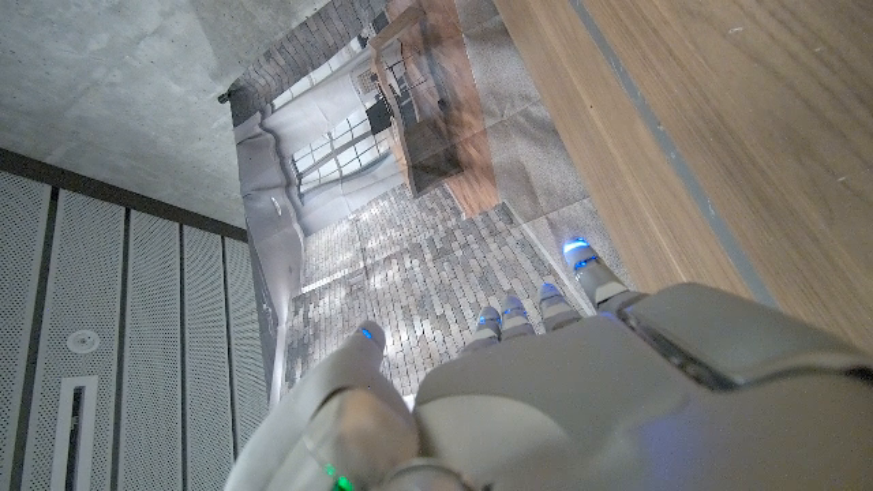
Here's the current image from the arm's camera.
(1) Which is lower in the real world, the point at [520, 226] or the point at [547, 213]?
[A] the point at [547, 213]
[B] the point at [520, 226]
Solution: A
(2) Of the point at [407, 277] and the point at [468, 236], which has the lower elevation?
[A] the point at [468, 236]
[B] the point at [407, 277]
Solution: A
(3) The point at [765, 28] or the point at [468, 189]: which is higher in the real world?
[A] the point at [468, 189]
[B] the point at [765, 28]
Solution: A
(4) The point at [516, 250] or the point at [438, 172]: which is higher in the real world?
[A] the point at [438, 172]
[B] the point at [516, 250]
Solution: A
